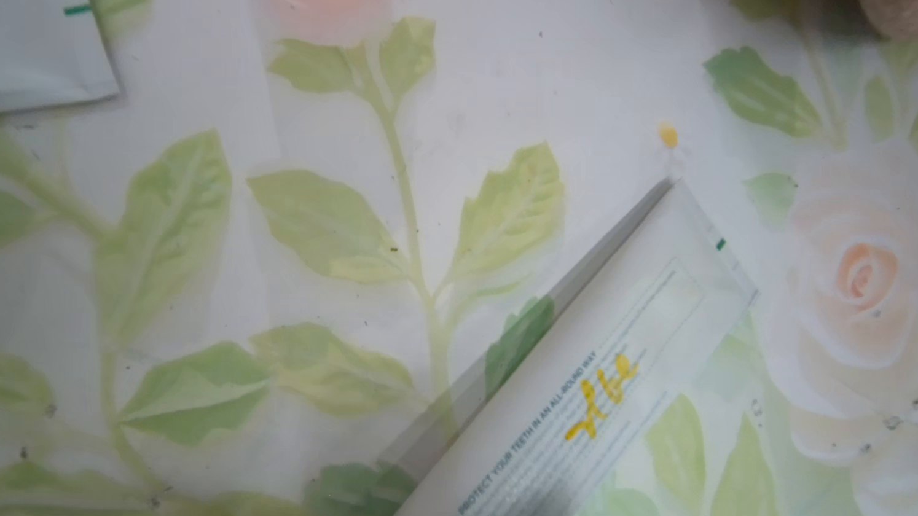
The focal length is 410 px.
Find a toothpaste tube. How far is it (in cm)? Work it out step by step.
Pixel: (557, 419)
Edges: (472, 421), (576, 509)
Size in the image = sqrt((576 - 472)^2 + (509 - 421)^2) = 136 px
Physical size: about 4.0 cm
Depth = focal length * physical size / size in the image = 410 * 4.0 / 136 = 12.1 cm
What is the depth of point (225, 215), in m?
0.12
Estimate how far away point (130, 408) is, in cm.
10.9
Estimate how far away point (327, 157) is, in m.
0.12
